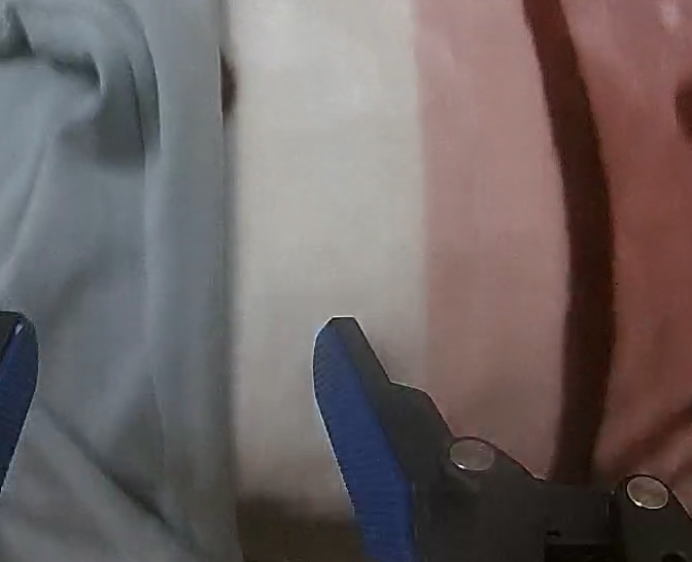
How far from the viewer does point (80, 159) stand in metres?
0.147

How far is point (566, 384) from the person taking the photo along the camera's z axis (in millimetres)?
130

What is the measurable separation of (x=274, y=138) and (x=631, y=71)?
9.0cm

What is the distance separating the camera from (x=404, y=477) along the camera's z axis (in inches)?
3.22

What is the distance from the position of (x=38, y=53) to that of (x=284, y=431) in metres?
0.131

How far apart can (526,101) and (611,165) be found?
2.5cm

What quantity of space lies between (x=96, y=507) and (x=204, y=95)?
0.106 meters

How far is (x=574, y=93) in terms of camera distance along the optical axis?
5.39 inches

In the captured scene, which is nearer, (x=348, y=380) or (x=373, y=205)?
(x=348, y=380)

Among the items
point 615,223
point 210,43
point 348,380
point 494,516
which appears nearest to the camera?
point 494,516

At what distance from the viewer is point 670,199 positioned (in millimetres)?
125

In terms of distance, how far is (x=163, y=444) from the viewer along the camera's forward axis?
0.464 ft

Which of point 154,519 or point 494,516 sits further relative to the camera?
point 154,519

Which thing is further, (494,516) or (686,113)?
(686,113)

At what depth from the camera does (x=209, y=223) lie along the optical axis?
139mm

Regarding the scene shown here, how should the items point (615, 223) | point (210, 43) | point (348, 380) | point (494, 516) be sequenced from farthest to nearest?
point (210, 43) → point (615, 223) → point (348, 380) → point (494, 516)

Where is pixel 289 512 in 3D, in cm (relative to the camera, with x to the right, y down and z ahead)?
(-1.1, 5.7, 15.0)

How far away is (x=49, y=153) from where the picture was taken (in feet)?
0.481

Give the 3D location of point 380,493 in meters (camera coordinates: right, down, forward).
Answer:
(0.006, 0.030, 0.087)

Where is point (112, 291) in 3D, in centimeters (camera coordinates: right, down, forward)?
(-5.4, 0.3, 14.1)

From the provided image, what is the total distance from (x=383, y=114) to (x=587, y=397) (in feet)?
0.259

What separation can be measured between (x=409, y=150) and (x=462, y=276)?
0.031 m

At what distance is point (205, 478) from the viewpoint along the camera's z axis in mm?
141
